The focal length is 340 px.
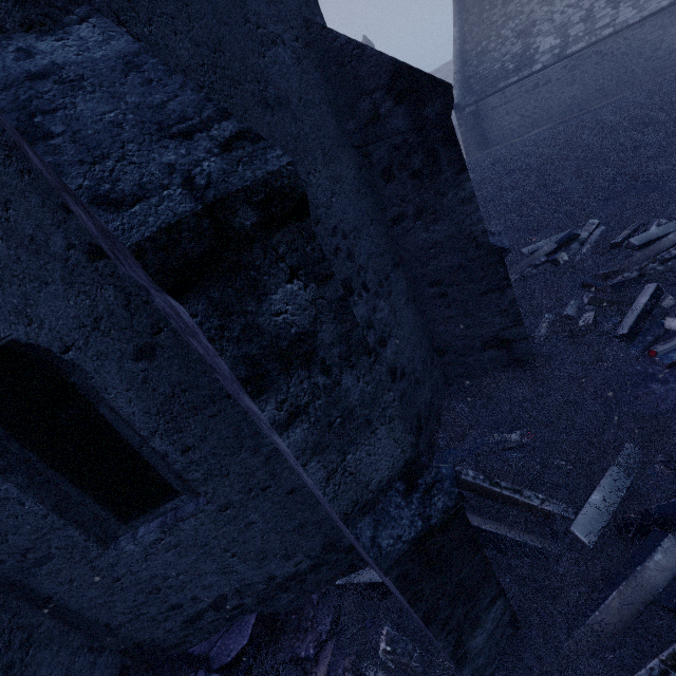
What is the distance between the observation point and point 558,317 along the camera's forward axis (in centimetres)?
555

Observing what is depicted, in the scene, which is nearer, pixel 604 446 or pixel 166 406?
pixel 166 406

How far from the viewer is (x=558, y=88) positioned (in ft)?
61.4

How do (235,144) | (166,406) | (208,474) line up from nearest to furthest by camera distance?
(235,144) → (166,406) → (208,474)

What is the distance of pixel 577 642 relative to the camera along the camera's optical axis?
99.5 inches

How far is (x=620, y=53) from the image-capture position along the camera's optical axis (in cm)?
1702

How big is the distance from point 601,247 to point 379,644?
7584 mm

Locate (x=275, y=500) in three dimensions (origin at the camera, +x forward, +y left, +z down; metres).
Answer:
(3.01, 0.56, 1.44)

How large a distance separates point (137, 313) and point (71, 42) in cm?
134

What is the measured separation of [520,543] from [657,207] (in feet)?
24.7

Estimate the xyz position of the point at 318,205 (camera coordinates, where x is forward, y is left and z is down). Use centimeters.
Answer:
(310, 18, -122)

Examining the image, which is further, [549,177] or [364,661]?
[549,177]

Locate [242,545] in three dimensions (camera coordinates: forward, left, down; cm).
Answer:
(317, 90, 195)

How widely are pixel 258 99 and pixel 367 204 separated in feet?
5.16

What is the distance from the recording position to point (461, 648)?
7.81ft

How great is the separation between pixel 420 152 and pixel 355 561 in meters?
4.44

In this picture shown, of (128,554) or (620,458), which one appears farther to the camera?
(620,458)

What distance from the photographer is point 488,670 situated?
8.58ft

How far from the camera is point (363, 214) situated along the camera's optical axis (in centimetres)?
375

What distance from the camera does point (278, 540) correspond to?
3225 millimetres

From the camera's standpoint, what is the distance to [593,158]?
34.4 feet

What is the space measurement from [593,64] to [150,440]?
25893 millimetres

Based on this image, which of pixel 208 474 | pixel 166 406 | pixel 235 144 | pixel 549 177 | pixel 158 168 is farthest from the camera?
pixel 549 177
